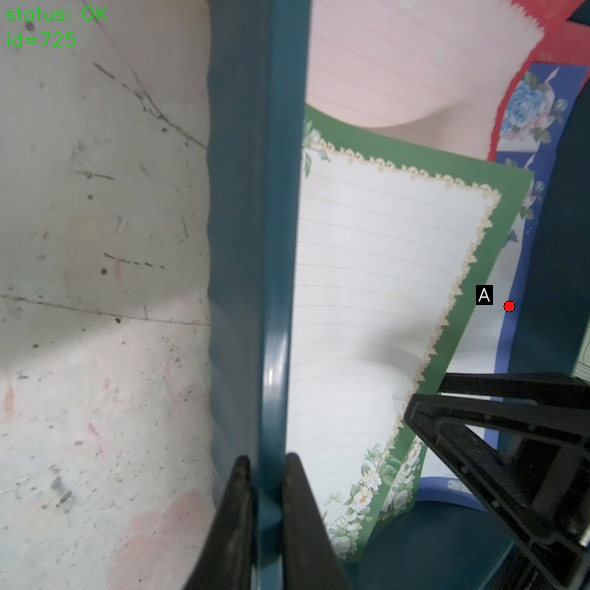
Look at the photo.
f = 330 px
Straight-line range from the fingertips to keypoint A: twenty-two centimetres.
